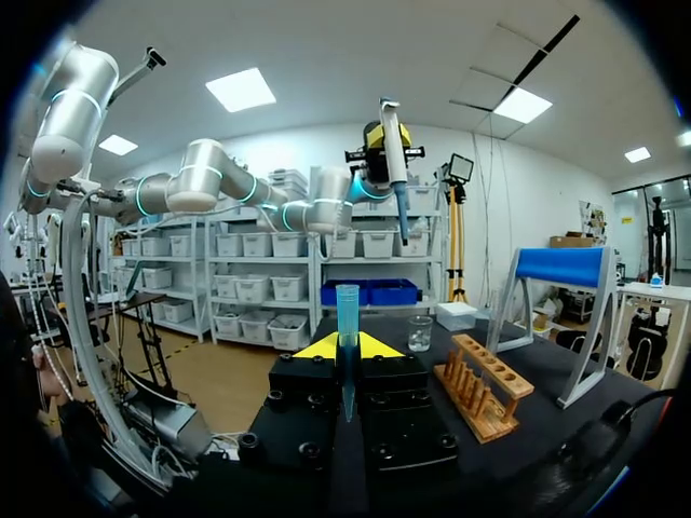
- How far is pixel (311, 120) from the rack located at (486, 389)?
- around 2.97 m
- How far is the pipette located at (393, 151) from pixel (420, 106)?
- around 2.48 m
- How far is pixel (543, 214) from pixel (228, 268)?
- around 4.44 m
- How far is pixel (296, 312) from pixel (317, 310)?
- around 0.46 m
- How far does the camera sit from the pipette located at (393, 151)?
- around 0.29 m
